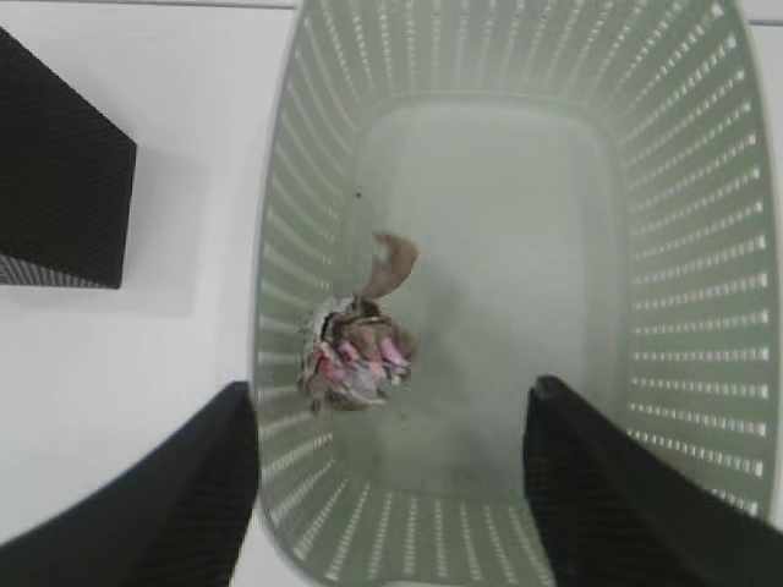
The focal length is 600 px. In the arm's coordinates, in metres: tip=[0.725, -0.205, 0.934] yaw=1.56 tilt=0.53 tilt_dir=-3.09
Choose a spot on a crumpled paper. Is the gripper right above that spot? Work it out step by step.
Crumpled paper: at (355, 356)
Where the gripper would land: (395, 362)
Offset right in the image ≈ -0.015 m
Offset up in the image ≈ 0.004 m
Image right, in the arm's axes = (cos(yaw), sin(yaw)) = (cos(1.56), sin(1.56)) = (0.011, 1.000)
Image up, in the arm's axes = (-sin(yaw), cos(yaw)) = (-1.000, 0.011)
Move = offset right · image right + offset up · image up = -0.015 · (0.011, 1.000) + 0.004 · (-1.000, 0.011) = (-0.004, -0.015) m
New position = tip + move = (0.725, -0.205) + (-0.004, -0.015) = (0.721, -0.220) m
Distance to move = √((-0.004)² + (-0.015)²) = 0.016 m
Lined up (within 0.02 m)? 0.016 < 0.02, so yes
